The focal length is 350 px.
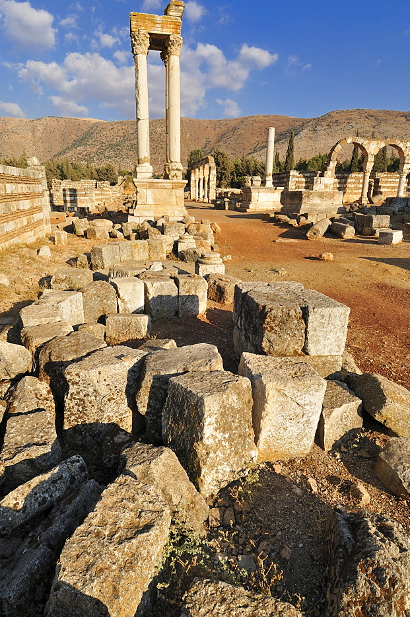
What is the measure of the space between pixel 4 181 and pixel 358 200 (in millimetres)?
23631

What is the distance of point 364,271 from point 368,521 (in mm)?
9245

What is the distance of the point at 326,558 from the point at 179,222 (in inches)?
503

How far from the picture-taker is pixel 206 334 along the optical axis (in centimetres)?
565

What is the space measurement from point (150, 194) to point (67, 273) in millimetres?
9968

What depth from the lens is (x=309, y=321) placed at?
3.90 meters

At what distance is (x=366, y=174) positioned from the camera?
24.9m

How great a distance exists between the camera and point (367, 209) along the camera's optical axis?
20211 mm

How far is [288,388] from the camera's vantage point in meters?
3.00

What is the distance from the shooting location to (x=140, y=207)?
15608 millimetres

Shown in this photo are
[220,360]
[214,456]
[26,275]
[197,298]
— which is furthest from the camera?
[26,275]

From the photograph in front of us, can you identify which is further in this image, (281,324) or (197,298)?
(197,298)

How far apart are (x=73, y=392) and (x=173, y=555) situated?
159cm

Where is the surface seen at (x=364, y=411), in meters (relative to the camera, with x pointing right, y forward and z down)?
(1.66, 3.66, 1.08)

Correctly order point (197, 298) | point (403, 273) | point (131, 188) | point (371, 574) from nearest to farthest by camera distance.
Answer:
point (371, 574)
point (197, 298)
point (403, 273)
point (131, 188)

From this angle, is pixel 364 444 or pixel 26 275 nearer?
pixel 364 444

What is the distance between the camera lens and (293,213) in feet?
65.7

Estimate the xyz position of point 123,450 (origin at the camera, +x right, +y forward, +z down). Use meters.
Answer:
(-0.62, 2.71, 1.09)

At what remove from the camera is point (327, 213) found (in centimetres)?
1956

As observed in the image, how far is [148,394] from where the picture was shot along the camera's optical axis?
125 inches

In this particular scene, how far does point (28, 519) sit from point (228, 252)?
10791mm

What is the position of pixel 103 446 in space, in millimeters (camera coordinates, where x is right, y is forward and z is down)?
(-892, 3119, 1216)
